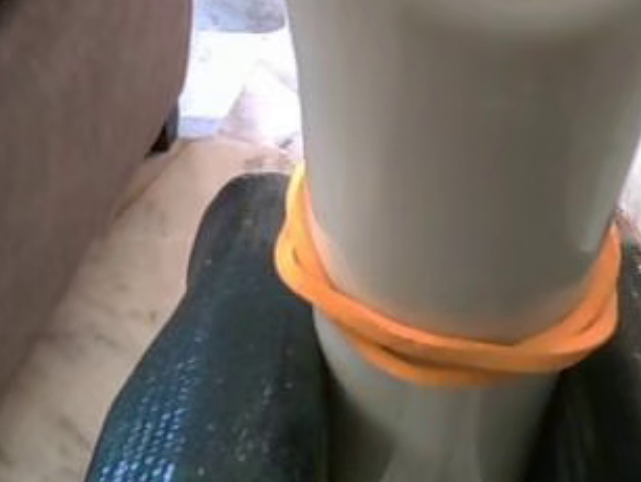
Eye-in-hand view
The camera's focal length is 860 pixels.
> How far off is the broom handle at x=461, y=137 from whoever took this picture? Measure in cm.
Somewhere near 6.6 cm.
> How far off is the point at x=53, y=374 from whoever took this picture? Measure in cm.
Somewhere near 109.5 cm.
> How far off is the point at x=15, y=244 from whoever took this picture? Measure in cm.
Somewhere near 86.3 cm.
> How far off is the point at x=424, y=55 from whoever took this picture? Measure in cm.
Somewhere near 6.0 cm.
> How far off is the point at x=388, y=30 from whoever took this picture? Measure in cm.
Somewhere near 6.1 cm.
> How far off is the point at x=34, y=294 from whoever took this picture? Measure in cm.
Somewhere near 92.3 cm.
